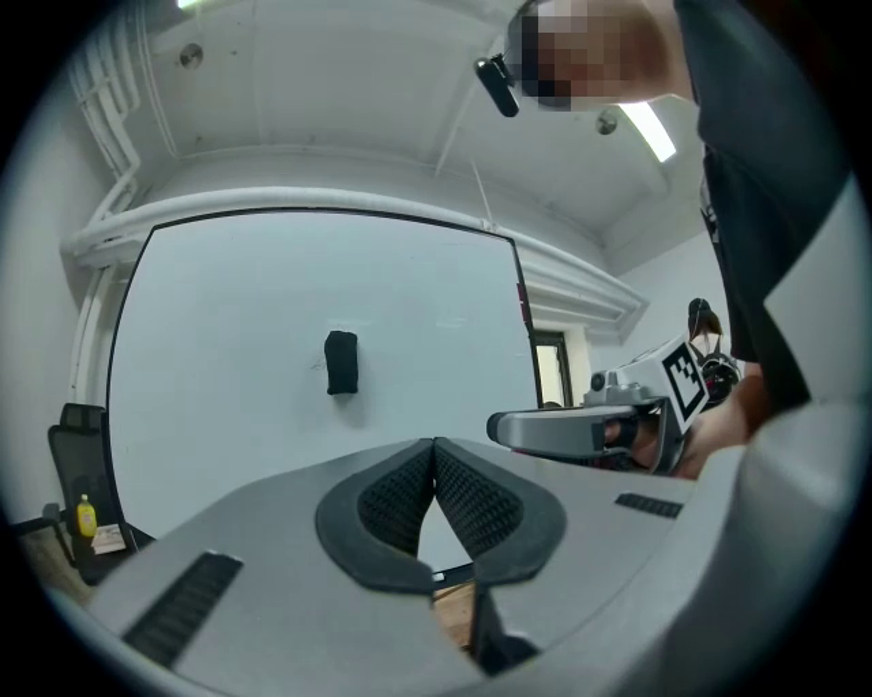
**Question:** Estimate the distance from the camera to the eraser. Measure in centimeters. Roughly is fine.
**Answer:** 35 cm

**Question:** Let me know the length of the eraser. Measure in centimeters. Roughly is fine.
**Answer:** 12 cm

